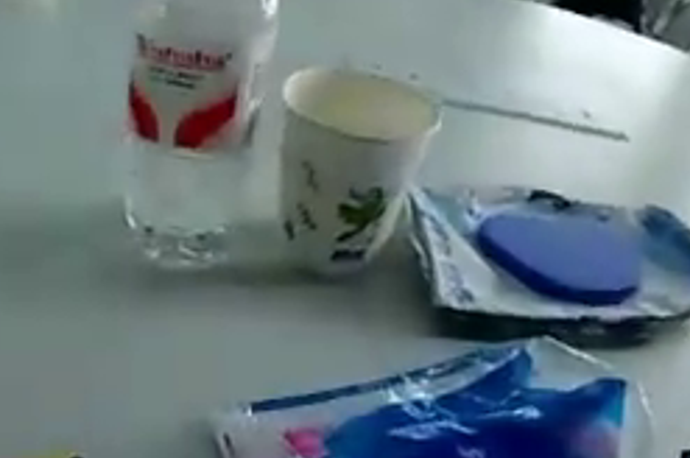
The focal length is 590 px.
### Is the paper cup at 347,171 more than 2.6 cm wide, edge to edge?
Yes

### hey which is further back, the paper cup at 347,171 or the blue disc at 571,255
It's the blue disc.

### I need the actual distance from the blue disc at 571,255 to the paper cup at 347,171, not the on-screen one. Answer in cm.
Straight line: 15.5 cm.

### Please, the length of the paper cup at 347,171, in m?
About 0.092 m, I think.

